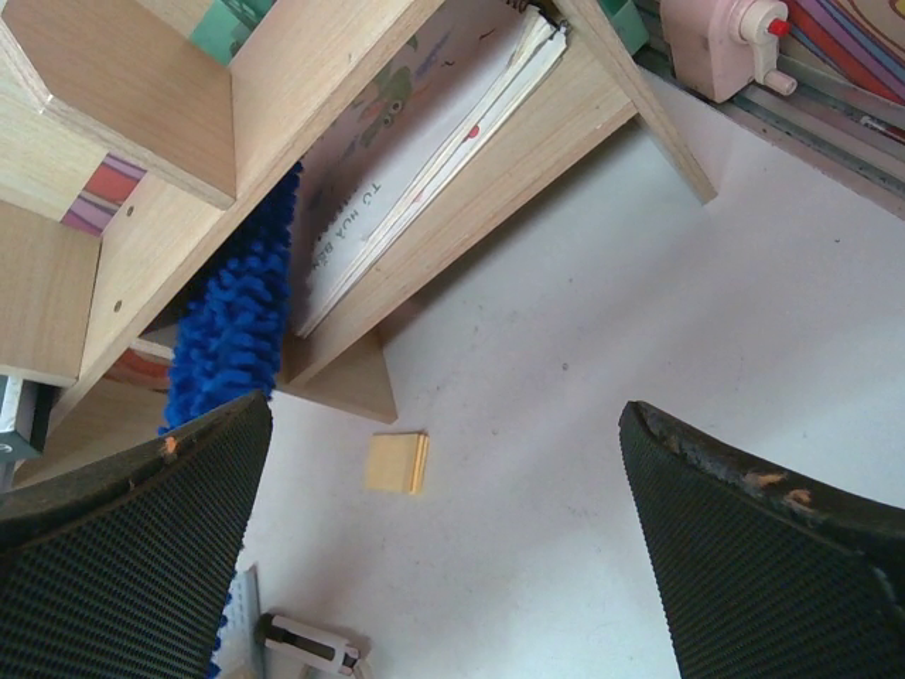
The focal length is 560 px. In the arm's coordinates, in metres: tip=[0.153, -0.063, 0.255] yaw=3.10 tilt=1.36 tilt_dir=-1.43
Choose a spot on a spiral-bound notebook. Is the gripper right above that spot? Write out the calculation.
Spiral-bound notebook: at (457, 81)
Going straight down, the gripper lands at: (719, 512)
Error right in the picture: about -0.078 m
Error up in the picture: about 0.271 m
Picture right, in the arm's axes = (cos(yaw), sin(yaw)) = (cos(3.10), sin(3.10)) = (-0.999, 0.042)
Picture up, in the arm's axes = (-sin(yaw), cos(yaw)) = (-0.042, -0.999)
Move = error right * picture right + error up * picture up = -0.078 * (-0.999, 0.042) + 0.271 * (-0.042, -0.999) = (0.067, -0.274) m
Target = tip + move = (0.153, -0.063) + (0.067, -0.274) = (0.220, -0.337) m
Distance to move = sqrt(0.067^2 + (-0.274)^2) = 0.282 m
Lined up (within 0.02 m)? 0.282 >= 0.02, so no
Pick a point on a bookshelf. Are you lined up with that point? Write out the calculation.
Bookshelf: at (231, 126)
Going straight down, the gripper lands at: (719, 512)
Error right in the picture: about -0.168 m
Error up in the picture: about 0.206 m
Picture right, in the arm's axes = (cos(yaw), sin(yaw)) = (cos(3.10), sin(3.10)) = (-0.999, 0.042)
Picture up, in the arm's axes = (-sin(yaw), cos(yaw)) = (-0.042, -0.999)
Move = error right * picture right + error up * picture up = -0.168 * (-0.999, 0.042) + 0.206 * (-0.042, -0.999) = (0.159, -0.213) m
Target = tip + move = (0.153, -0.063) + (0.159, -0.213) = (0.312, -0.276) m
Distance to move = sqrt(0.159^2 + (-0.213)^2) = 0.266 m
Lined up (within 0.02 m)? 0.266 >= 0.02, so no
